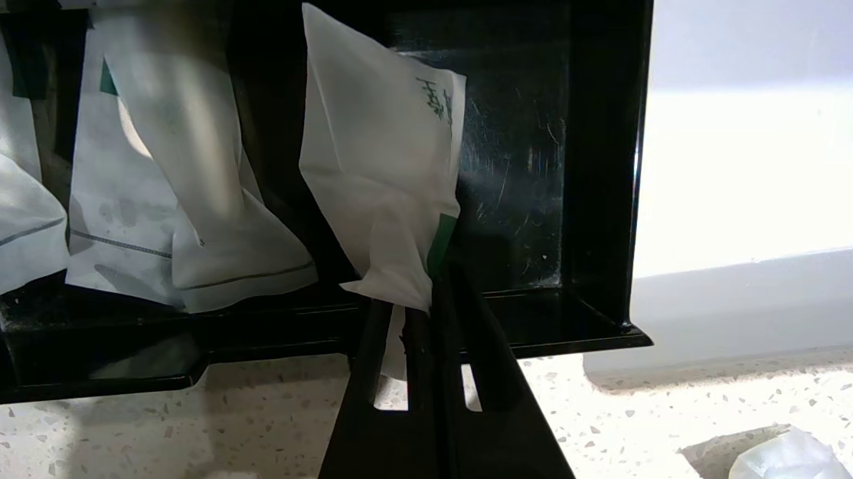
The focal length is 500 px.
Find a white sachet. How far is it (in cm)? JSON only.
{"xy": [383, 168], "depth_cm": 10.7}
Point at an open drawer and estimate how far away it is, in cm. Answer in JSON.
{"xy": [551, 153], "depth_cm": 16.2}
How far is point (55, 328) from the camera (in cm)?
16.9
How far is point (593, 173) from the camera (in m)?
0.15
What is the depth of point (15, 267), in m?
0.15
